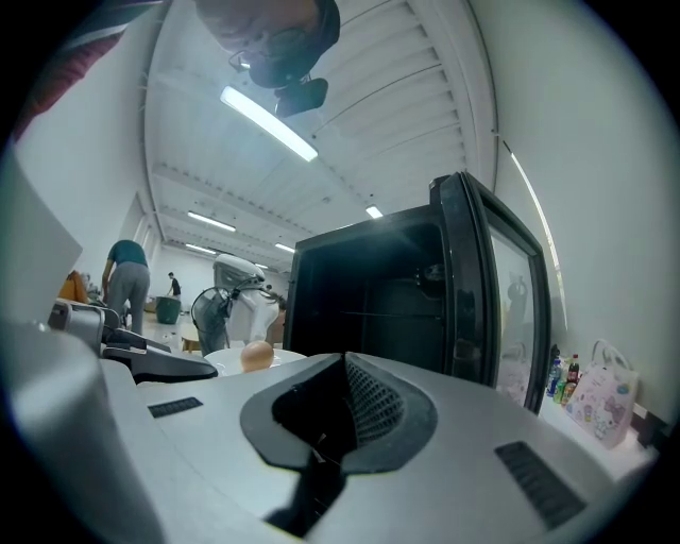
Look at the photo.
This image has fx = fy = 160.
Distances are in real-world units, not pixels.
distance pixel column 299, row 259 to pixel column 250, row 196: 3.493 metres
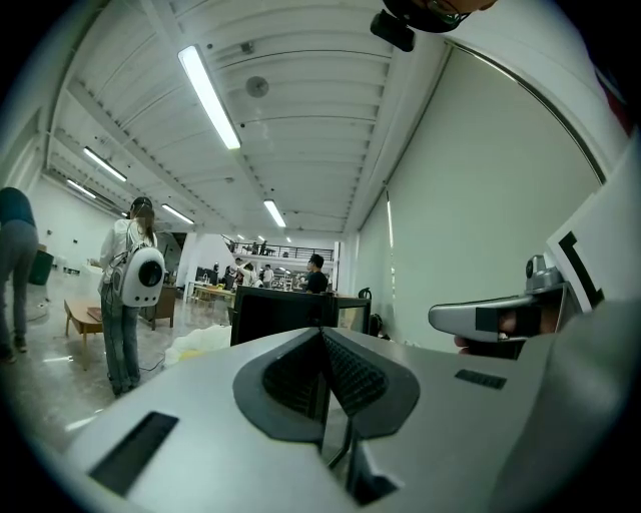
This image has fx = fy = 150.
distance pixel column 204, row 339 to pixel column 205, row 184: 3.109 metres
